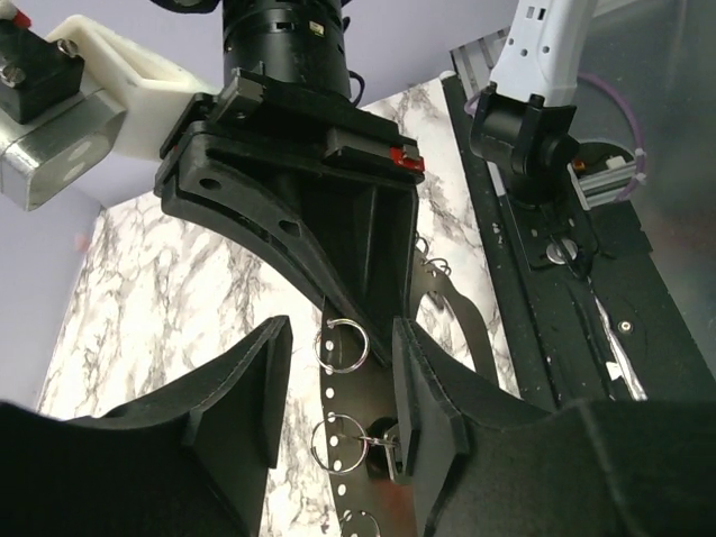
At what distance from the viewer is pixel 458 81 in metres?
0.660

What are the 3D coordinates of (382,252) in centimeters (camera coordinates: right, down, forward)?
(1.1, -0.7, 20.2)

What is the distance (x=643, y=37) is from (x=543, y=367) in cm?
45.5

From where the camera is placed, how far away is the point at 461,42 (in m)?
0.679

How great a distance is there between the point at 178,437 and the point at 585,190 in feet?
1.720

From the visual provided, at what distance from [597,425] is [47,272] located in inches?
36.41

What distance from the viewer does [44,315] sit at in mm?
741

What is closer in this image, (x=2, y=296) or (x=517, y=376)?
(x=517, y=376)

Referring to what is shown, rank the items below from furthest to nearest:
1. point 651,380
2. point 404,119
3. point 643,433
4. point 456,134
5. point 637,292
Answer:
1. point 404,119
2. point 456,134
3. point 637,292
4. point 651,380
5. point 643,433

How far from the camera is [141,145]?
0.549 feet

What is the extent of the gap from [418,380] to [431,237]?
0.453 metres

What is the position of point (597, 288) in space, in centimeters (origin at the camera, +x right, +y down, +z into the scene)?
(23.7, 2.0, 43.2)

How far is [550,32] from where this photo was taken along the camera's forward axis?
0.353 meters

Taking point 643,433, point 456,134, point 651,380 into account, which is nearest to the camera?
point 643,433

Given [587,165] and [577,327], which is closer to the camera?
[577,327]

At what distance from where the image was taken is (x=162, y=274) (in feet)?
2.340

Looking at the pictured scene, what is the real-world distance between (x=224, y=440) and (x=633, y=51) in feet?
2.223

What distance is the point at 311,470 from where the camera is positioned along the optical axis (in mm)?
458

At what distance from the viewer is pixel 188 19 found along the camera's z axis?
0.622 meters

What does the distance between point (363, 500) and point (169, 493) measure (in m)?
0.135

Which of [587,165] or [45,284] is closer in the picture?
[587,165]

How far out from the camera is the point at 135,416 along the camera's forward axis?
0.222 ft

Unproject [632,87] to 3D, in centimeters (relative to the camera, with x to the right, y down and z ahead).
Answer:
(33.3, -22.1, 53.0)
